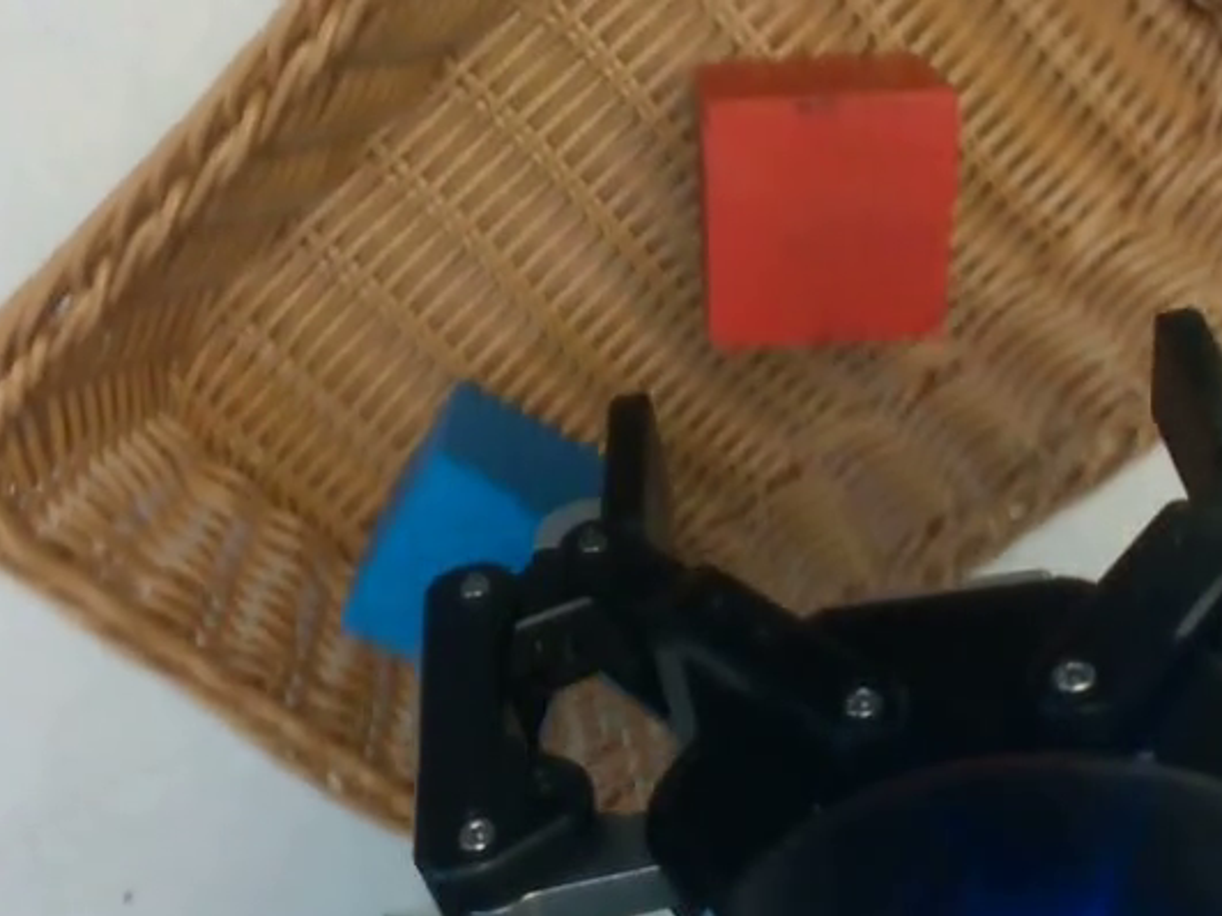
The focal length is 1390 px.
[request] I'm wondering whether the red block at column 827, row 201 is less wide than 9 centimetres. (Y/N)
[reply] Y
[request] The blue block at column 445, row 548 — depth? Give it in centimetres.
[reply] ~31 centimetres
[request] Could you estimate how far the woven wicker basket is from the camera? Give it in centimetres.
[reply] ~35 centimetres
